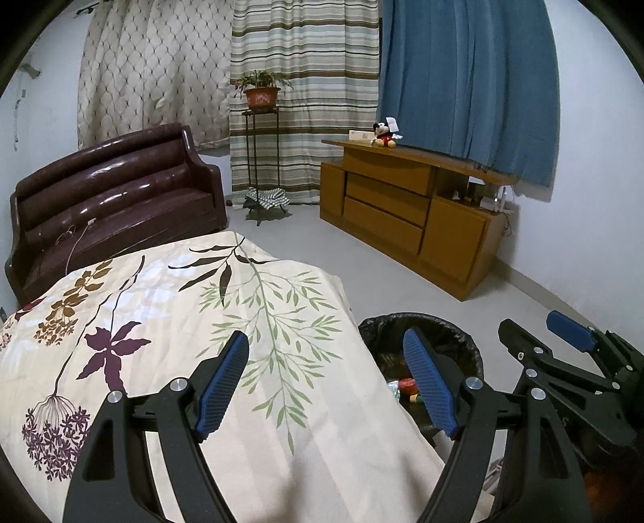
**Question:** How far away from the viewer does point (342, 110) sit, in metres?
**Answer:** 1.824m

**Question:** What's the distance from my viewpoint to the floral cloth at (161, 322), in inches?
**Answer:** 10.7in

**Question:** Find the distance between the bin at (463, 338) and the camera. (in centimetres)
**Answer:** 39.1cm

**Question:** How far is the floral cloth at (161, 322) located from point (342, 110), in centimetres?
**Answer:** 216.3cm

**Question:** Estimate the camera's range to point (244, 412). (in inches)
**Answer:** 7.5in

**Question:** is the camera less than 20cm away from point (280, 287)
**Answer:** no

